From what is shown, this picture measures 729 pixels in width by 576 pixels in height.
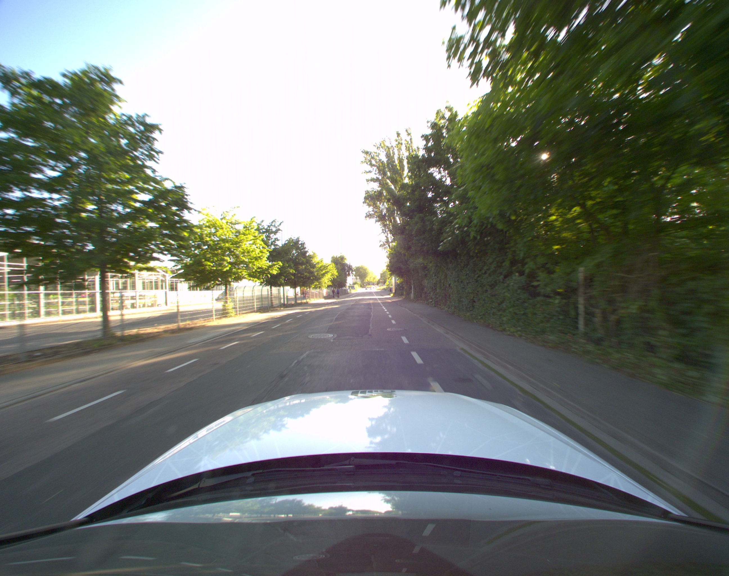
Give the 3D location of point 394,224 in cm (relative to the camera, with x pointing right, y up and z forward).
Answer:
(129, 317, 1411)

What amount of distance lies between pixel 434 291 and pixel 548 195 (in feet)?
48.5

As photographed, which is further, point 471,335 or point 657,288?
point 471,335

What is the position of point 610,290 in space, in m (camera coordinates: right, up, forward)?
(4.94, -0.09, 5.59)

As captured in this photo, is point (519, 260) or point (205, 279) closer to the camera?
point (519, 260)

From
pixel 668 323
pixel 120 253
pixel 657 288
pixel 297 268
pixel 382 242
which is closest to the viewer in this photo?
pixel 668 323

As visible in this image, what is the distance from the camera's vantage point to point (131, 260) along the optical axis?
10167 millimetres

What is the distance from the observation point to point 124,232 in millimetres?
8793

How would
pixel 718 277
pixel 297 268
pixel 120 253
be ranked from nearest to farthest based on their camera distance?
pixel 718 277
pixel 120 253
pixel 297 268

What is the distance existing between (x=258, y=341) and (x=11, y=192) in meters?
7.07

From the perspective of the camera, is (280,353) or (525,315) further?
(525,315)

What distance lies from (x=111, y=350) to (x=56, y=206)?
4.08 metres

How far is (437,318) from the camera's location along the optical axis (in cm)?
1151

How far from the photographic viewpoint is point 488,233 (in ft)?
29.7

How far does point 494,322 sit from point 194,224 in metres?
10.9

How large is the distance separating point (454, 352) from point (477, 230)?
174 inches

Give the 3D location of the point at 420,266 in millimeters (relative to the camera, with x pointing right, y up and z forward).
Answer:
(4277, 1644, 22851)

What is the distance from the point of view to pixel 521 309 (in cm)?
768

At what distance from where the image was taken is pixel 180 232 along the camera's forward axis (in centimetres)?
1009

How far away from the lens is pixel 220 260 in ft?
47.6

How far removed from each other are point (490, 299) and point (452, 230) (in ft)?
9.09

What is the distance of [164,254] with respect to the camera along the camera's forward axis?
9.84 meters

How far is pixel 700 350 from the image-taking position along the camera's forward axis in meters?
3.74
